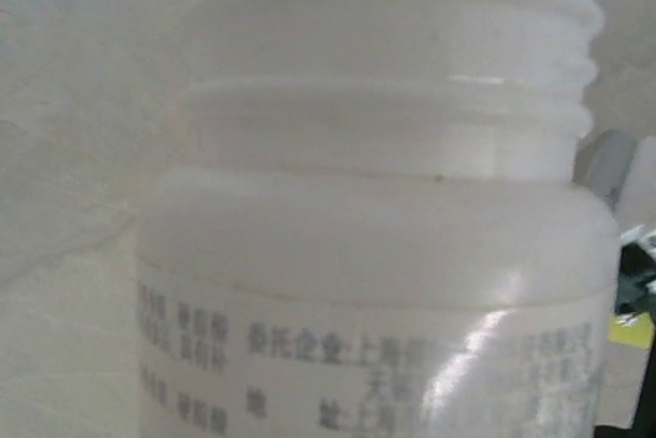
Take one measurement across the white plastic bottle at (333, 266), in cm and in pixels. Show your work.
Actual size ≈ 4.8 cm
Edge pixels: (138, 266), (615, 266)
Size in the image = 615 − 138 = 477 px
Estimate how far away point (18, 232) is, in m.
0.259
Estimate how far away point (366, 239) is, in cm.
4.8
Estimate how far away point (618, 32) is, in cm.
35.8
